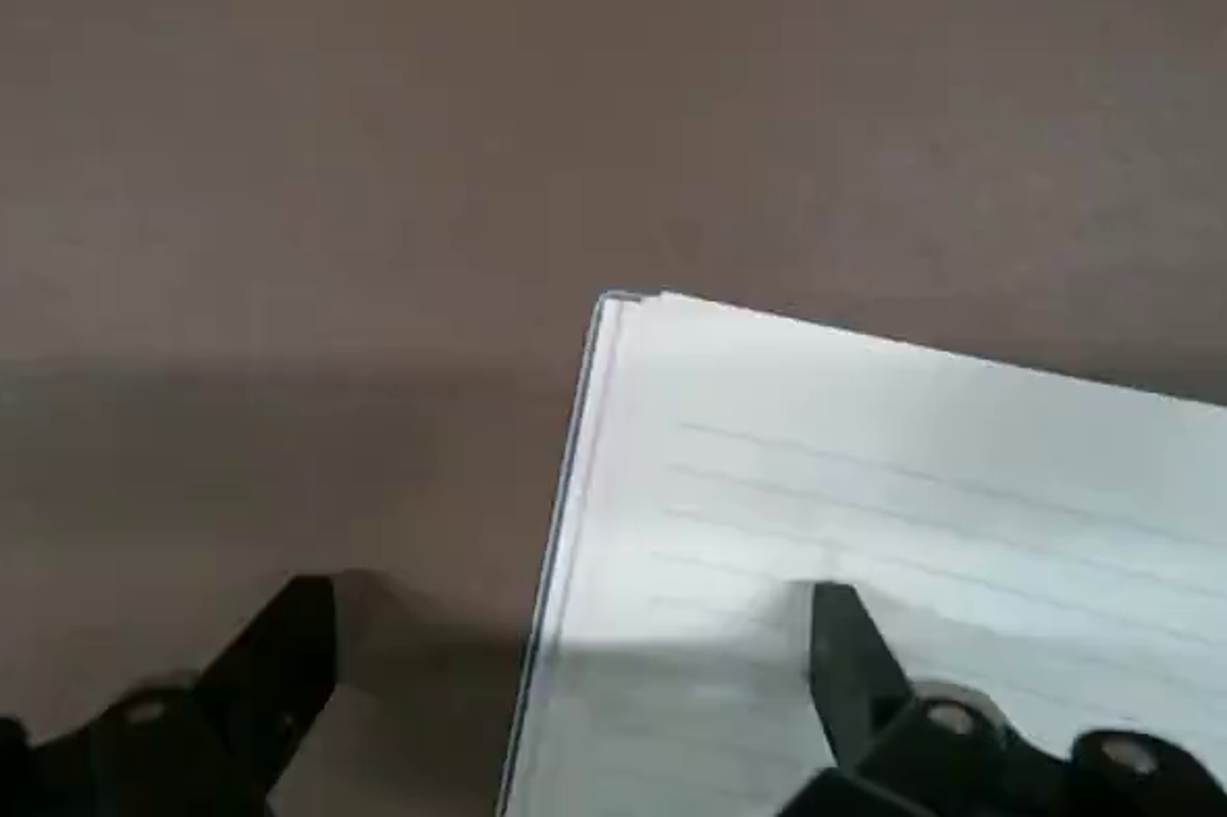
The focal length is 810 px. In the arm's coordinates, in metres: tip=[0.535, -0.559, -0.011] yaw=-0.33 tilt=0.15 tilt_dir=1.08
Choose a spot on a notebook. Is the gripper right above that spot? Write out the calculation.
Notebook: at (1057, 545)
Where the gripper would land: (576, 591)
Error right in the picture ≈ 0.085 m
Error up in the picture ≈ 0.012 m
Picture right, in the arm's axes = (cos(yaw), sin(yaw)) = (cos(-0.33), sin(-0.33)) = (0.946, -0.324)
Picture up, in the arm's axes = (-sin(yaw), cos(yaw)) = (0.324, 0.946)
Move = error right × picture right + error up × picture up = 0.085 × (0.946, -0.324) + 0.012 × (0.324, 0.946) = (0.084, -0.016) m
Goal = tip + move = (0.535, -0.559) + (0.084, -0.016) = (0.619, -0.575) m
Length of the move = √(0.084² + (-0.016)²) = 0.086 m
Lined up (within 0.02 m)? 0.086 ≥ 0.02, so no
